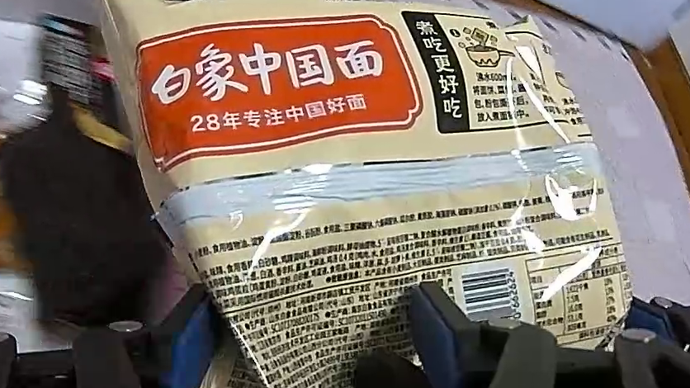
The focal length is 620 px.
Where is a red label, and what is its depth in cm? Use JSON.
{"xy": [243, 86], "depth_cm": 15.4}
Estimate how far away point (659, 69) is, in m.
1.83
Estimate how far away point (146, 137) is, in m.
0.15
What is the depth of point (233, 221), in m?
0.14
